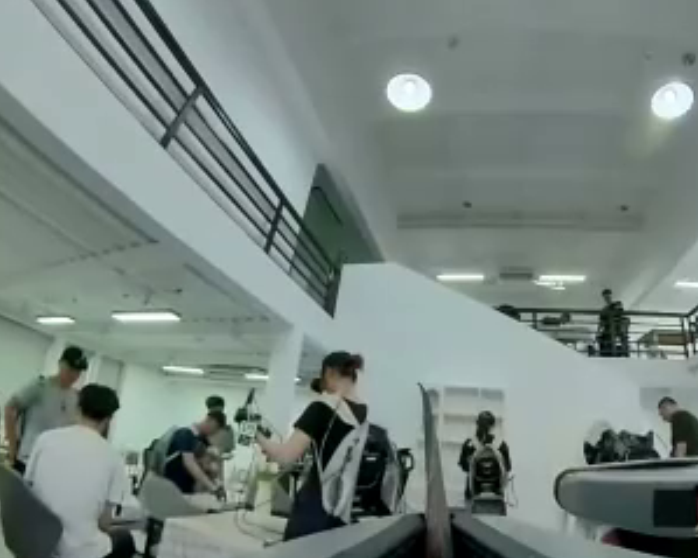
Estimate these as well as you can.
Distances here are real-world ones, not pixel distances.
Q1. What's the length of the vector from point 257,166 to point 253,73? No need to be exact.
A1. Approximately 1.2 meters

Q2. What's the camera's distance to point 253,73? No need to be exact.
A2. Approximately 4.1 meters

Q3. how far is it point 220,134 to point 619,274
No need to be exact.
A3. Approximately 9.5 meters

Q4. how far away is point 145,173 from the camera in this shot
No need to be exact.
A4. Approximately 2.5 meters

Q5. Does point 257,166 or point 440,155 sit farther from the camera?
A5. Point 440,155

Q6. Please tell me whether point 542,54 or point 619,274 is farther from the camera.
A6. Point 619,274

